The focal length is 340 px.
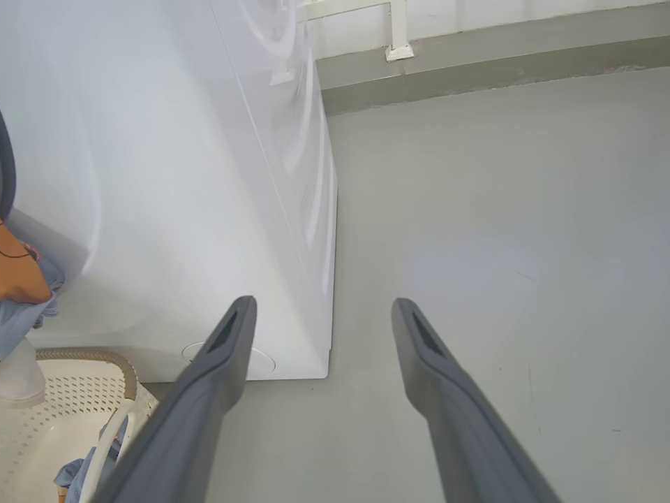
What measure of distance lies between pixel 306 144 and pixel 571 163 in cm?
47.3

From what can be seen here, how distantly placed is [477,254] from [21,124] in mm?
514

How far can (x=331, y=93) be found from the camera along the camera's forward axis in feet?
2.68

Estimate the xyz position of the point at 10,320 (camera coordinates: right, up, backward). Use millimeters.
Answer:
(-239, -51, -231)

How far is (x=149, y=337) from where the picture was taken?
346 millimetres

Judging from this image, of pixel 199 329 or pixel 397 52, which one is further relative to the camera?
pixel 397 52

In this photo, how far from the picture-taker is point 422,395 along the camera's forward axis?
0.267 ft

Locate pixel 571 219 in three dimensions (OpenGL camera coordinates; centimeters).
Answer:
(34.9, 4.7, -51.4)

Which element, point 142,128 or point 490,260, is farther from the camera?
point 490,260

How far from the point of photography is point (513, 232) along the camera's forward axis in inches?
20.44

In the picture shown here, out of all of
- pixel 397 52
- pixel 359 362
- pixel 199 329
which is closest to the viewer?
pixel 199 329

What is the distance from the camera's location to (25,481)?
1.354 ft

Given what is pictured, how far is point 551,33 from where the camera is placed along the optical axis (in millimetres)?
779

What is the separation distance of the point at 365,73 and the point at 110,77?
0.77 metres

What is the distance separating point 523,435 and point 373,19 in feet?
2.98

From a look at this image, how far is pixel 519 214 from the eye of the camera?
53.7 centimetres

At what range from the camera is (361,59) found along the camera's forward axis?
879mm

